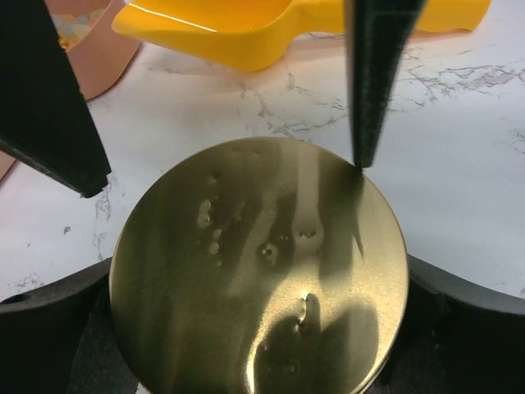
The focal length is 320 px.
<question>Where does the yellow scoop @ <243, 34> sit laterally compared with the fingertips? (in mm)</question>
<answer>12 millimetres to the left</answer>
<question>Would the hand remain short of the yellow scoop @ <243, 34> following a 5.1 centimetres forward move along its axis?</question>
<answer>yes</answer>
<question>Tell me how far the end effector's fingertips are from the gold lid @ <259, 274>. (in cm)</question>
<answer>6.9 centimetres</answer>
